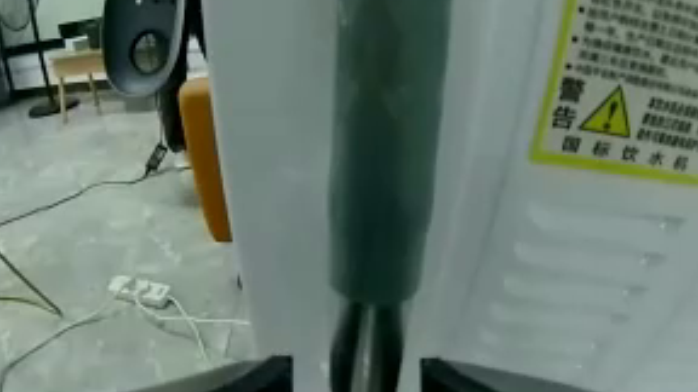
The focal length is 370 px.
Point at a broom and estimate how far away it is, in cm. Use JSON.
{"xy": [393, 59], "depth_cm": 7.7}
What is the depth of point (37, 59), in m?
2.808
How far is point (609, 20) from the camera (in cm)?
7.8
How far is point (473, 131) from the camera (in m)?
0.113
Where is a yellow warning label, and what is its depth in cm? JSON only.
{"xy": [650, 35], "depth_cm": 7.5}
